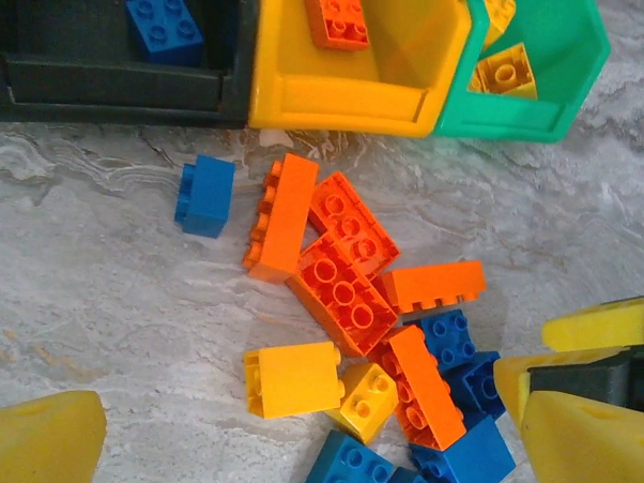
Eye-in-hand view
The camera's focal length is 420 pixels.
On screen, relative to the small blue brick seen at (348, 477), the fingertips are higher.
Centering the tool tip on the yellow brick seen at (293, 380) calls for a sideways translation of 0.8 cm left.
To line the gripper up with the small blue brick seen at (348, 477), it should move 1.8 cm right and 11.5 cm down.
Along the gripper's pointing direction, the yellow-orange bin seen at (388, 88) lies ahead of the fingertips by 19.2 cm.
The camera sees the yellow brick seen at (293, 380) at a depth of 19.6 cm.
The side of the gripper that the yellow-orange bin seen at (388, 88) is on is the right.
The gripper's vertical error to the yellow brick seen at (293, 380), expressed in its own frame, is 6.5 cm down.
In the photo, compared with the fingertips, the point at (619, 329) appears higher.
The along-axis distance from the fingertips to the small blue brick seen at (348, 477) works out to 7.1 cm.
